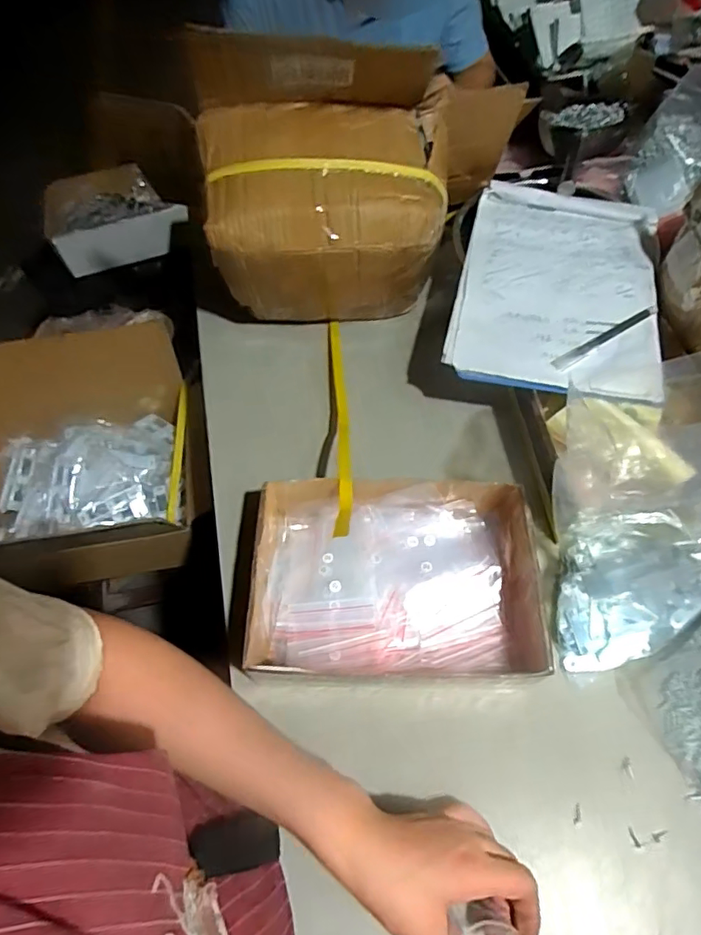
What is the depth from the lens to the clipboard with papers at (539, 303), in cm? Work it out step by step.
Edge pixels: (441, 354), (662, 354)
Actual size across the view ≈ 25.3 cm
Size in pixels = 662 - 441 = 221 px
Focal length ≈ 550 px
Distance = focal length * actual size / size in pixels = 550 * 25.3 / 221 = 63.0 cm
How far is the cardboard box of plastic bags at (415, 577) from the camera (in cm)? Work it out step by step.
Edge pixels: (251, 577), (540, 579)
Actual size across the view ≈ 26.9 cm
Size in pixels = sqrt((540 - 251)^2 + (579 - 577)^2) = 289 px
Distance = focal length * actual size / size in pixels = 550 * 26.9 / 289 = 51.2 cm
